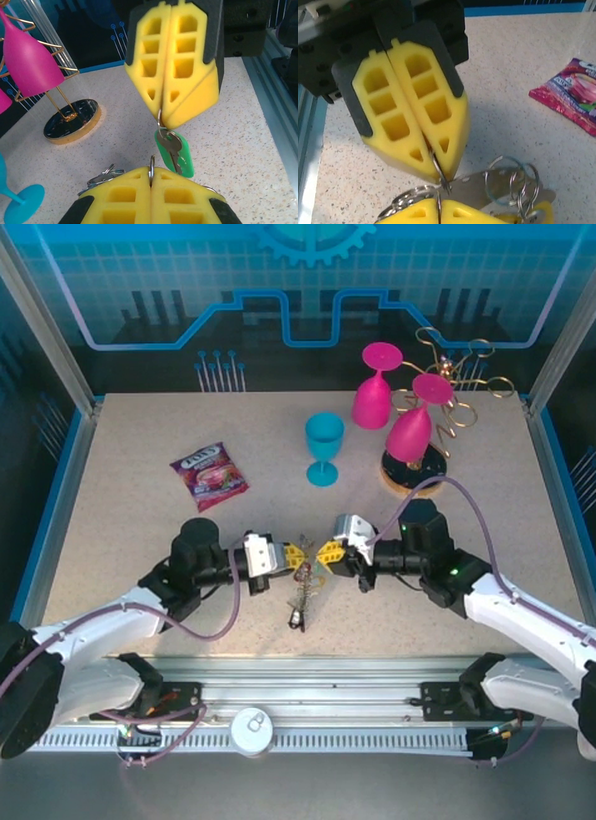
(1) The snack packet at (x=589, y=94) right of the gripper? (Y/N)
Solution: Y
(2) The snack packet at (x=589, y=94): how far in front of the fingers, along the direction the hand points? In millimeters, please.
Solution: 317 millimeters along the approach axis.
